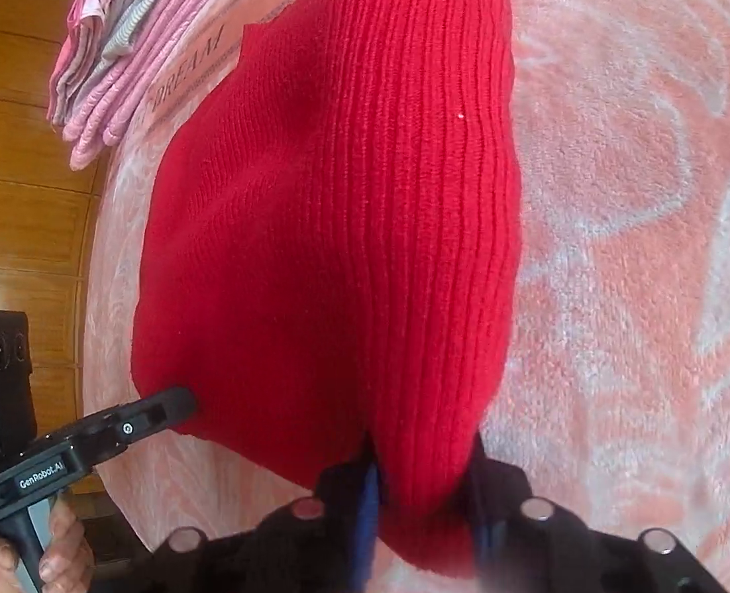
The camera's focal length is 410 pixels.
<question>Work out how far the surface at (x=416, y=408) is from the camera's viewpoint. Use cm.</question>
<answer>9.1</answer>
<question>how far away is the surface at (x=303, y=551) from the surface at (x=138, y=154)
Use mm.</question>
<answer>582</answer>
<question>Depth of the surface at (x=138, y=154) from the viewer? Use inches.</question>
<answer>19.3</answer>
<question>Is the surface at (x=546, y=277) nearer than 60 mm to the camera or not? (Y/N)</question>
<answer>N</answer>
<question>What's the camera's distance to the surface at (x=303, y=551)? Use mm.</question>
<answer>67</answer>
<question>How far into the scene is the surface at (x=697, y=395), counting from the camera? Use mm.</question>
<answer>76</answer>
